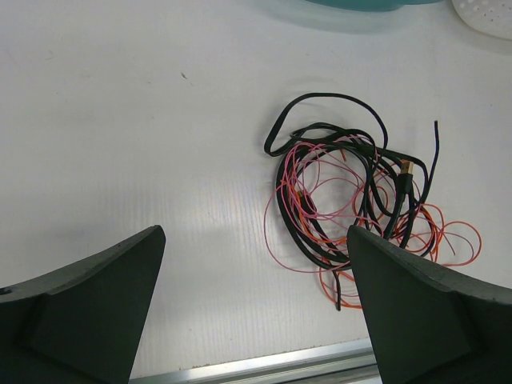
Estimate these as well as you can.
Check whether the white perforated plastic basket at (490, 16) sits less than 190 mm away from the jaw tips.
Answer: no
